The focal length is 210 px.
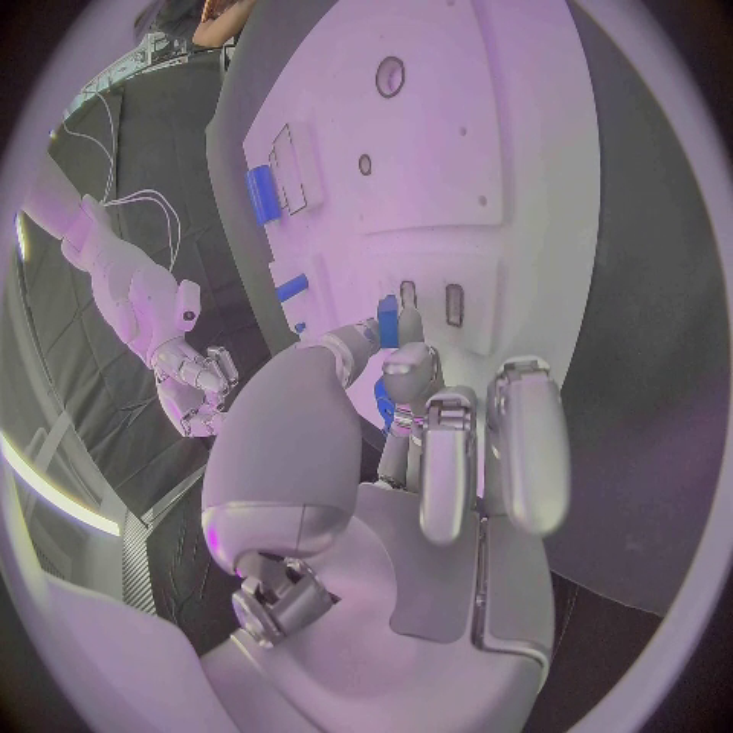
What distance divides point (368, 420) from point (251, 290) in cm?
47.5

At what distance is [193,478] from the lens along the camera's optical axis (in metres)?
0.931

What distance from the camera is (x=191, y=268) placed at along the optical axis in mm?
726

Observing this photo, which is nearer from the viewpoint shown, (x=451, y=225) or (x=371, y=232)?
(x=451, y=225)

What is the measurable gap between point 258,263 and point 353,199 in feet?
1.127

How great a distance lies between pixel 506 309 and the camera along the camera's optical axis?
108 mm

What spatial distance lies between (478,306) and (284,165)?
20.4 centimetres

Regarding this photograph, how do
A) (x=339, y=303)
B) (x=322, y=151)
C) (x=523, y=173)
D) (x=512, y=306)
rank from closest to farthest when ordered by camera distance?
(x=523, y=173) → (x=512, y=306) → (x=322, y=151) → (x=339, y=303)

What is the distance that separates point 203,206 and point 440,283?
1.135 metres

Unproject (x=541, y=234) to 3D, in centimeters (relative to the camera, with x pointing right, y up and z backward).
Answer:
(8.5, 5.4, -7.5)

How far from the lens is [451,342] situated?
0.142 meters

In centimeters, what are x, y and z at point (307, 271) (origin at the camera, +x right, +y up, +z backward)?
(-7.3, 9.2, -22.9)

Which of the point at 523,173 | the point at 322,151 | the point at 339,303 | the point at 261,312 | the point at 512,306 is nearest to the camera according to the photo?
the point at 523,173

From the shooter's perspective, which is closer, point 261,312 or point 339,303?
point 339,303

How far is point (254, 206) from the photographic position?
20.7 centimetres

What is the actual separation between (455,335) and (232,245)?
0.635m

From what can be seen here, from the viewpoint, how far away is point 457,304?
0.124 m

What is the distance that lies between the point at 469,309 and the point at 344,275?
0.129 m

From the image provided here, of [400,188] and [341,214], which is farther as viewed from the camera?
[341,214]

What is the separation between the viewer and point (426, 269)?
129mm

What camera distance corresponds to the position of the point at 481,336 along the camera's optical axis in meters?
0.121

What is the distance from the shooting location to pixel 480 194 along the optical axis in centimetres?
8.3

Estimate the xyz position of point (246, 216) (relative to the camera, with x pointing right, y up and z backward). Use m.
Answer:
(-0.245, 0.243, -0.329)
